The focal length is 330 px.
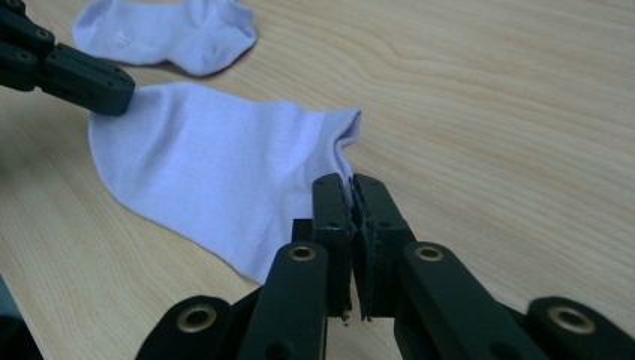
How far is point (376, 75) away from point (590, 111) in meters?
0.115

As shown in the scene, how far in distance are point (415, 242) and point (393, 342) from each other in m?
0.072

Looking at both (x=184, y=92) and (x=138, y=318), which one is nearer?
(x=138, y=318)

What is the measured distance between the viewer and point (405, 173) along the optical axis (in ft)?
0.544

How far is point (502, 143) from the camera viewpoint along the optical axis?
16.6 centimetres

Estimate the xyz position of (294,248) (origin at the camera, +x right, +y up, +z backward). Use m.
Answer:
(-0.005, -0.015, -0.072)

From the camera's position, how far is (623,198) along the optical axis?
5.55 inches

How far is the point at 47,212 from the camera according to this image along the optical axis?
7.65 inches

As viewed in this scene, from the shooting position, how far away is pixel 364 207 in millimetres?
89

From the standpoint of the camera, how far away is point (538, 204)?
14.6cm

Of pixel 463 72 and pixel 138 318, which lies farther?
pixel 463 72

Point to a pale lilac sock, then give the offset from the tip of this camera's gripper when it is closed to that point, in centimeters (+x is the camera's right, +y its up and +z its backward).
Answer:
(217, 180), offset (-6.2, 0.6, -6.3)

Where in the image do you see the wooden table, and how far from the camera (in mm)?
(508, 113), 175 mm

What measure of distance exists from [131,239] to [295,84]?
0.442ft

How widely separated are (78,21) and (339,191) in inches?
13.22

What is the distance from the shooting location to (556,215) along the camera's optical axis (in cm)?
14.2

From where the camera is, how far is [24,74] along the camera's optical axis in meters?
0.156

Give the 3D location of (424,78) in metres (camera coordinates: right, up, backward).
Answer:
(0.066, 0.062, -0.199)

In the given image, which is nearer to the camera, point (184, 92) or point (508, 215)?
point (508, 215)
